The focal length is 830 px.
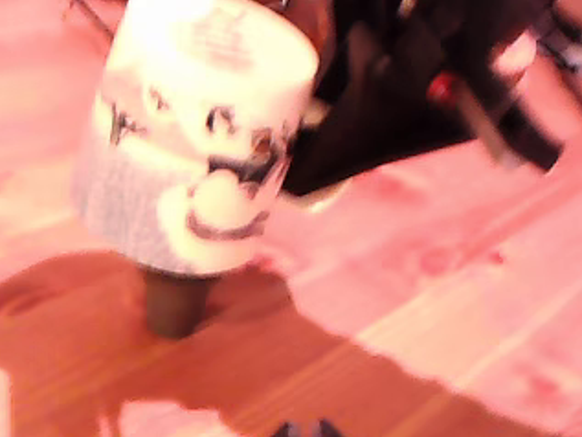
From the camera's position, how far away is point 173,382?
339mm

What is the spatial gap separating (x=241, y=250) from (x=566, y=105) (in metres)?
0.483

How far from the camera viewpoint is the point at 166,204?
29.7 centimetres

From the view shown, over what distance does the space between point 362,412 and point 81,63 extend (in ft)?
1.086

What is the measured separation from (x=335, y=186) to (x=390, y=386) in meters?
0.096

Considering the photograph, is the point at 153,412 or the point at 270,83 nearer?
the point at 270,83

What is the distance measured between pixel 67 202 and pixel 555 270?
0.279m

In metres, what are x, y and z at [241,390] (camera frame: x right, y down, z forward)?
(-0.021, 0.072, 0.344)

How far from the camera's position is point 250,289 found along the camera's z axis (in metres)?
0.403

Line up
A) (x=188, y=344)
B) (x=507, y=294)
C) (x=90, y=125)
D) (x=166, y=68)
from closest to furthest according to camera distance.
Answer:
(x=166, y=68)
(x=90, y=125)
(x=188, y=344)
(x=507, y=294)

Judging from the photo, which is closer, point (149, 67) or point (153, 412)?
point (149, 67)

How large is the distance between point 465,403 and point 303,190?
4.87 inches

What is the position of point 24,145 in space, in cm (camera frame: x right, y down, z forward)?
(-14.7, -4.0, 46.2)

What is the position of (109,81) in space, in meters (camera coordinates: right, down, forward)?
(-0.064, -0.048, 0.295)

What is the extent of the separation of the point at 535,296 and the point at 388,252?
8.5cm

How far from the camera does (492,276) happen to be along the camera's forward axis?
1.527ft

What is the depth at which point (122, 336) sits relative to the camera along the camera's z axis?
35.4 cm

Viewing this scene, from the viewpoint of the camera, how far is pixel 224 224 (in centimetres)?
30.7

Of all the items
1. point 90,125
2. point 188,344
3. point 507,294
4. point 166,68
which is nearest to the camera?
point 166,68

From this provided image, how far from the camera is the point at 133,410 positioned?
0.321m

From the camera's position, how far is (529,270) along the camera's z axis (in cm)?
48.1

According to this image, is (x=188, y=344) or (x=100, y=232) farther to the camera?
(x=188, y=344)

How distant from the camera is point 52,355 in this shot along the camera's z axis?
0.336m
